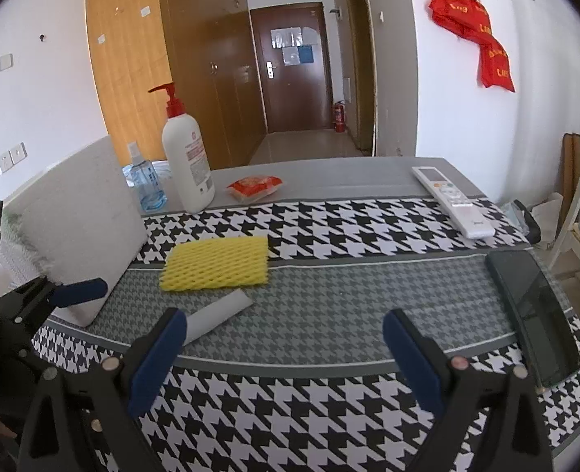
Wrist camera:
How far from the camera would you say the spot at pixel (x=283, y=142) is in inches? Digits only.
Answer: 123.8
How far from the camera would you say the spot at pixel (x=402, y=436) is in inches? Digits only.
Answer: 4.3
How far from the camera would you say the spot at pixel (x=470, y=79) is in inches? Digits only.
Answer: 33.0
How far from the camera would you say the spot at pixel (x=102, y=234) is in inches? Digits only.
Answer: 9.1
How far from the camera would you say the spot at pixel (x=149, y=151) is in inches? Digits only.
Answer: 52.6
